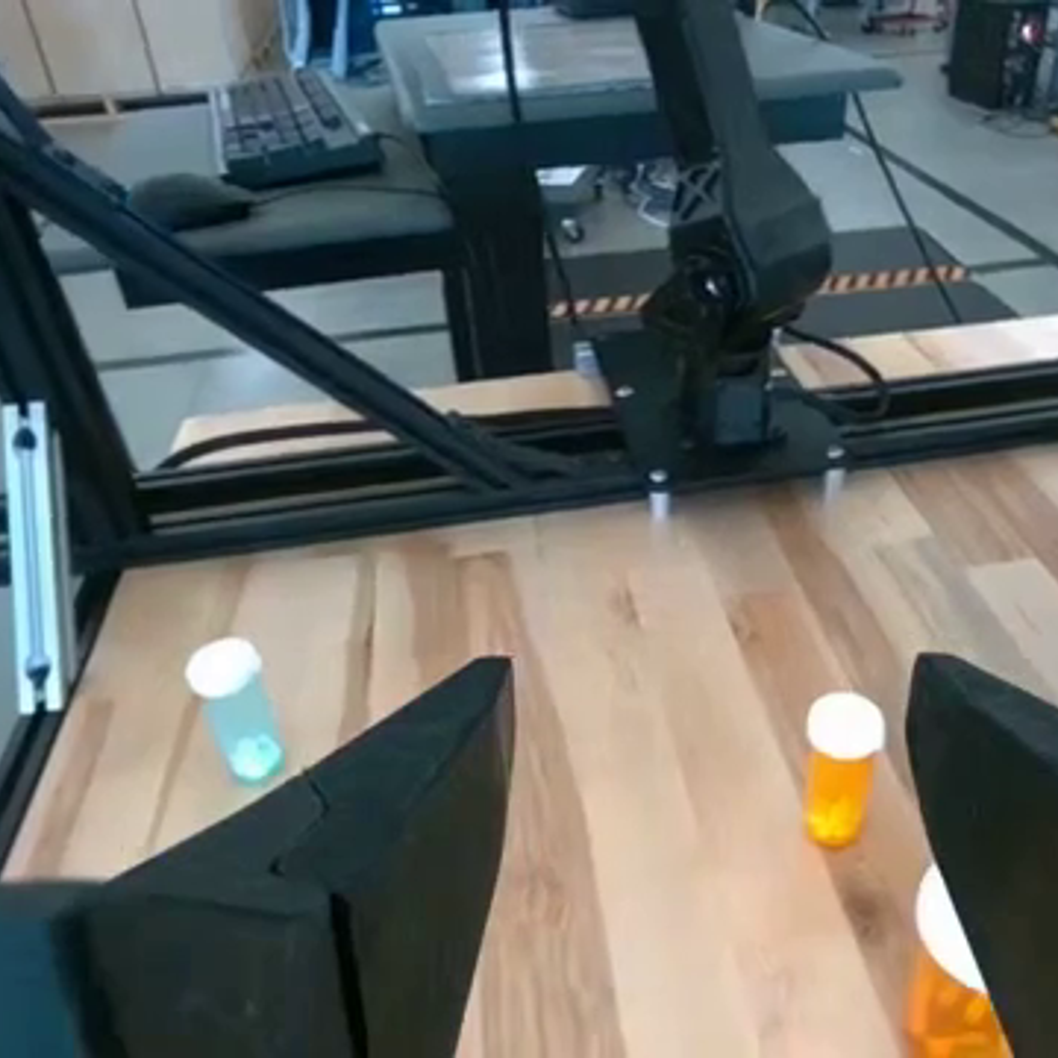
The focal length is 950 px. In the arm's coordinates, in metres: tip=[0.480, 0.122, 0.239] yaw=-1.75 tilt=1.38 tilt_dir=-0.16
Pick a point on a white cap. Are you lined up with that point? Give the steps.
White cap: pixel (224, 662)
Going straight down, the gripper lands: below the image
Offset right in the image: about -0.185 m
Offset up in the image: about 0.212 m
Image right, in the arm's axes = (cos(yaw), sin(yaw)) = (cos(-1.75), sin(-1.75)) = (-0.178, -0.984)
Image up, in the arm's axes = (-sin(yaw), cos(yaw)) = (0.984, -0.178)
Move = offset right * image right + offset up * image up = -0.185 * (-0.178, -0.984) + 0.212 * (0.984, -0.178) = (0.242, 0.144) m
New position = tip + move = (0.480, 0.122) + (0.242, 0.144) = (0.722, 0.266) m
Length of the move = sqrt(0.242^2 + 0.144^2) = 0.282 m
Lined up (within 0.02 m)? 0.282 >= 0.02, so no
